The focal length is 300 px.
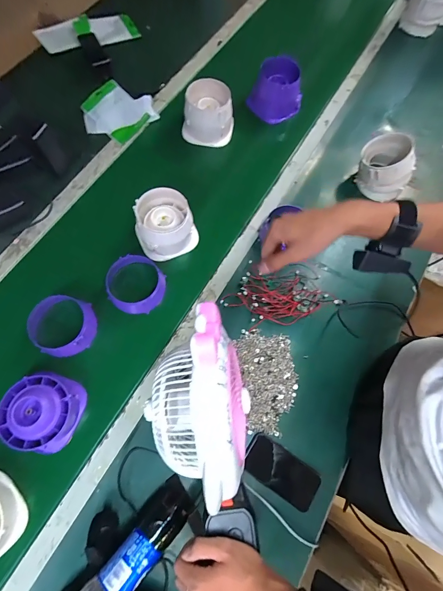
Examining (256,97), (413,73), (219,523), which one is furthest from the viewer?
(413,73)

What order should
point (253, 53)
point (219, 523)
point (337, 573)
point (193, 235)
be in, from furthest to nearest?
point (253, 53) > point (193, 235) > point (337, 573) > point (219, 523)

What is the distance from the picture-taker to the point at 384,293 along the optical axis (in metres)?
0.698

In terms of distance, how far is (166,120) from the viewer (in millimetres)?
865

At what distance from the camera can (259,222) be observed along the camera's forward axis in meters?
0.764

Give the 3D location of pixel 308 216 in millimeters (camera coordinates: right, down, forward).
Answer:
(119, -108, 405)

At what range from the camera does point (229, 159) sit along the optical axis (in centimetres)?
92.4

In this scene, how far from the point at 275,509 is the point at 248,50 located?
58.12 inches

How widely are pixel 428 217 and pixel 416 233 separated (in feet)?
0.069

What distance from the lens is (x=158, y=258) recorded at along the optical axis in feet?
2.336

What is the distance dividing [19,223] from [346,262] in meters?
0.778

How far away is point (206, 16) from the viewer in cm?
113.9

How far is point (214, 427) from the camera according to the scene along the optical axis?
14.97 inches

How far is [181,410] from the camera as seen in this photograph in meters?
0.398

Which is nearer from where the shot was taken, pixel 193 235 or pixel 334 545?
pixel 334 545

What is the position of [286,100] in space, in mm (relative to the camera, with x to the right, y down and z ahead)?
(186, -552, 850)

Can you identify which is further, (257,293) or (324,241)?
(257,293)

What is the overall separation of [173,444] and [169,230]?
434 millimetres

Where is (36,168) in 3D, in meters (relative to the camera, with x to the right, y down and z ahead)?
(-0.426, -0.293, 0.694)

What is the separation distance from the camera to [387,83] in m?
1.001

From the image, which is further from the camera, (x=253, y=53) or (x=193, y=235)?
(x=253, y=53)

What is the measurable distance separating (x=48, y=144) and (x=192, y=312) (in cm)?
51.9

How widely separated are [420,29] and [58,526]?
1.743m
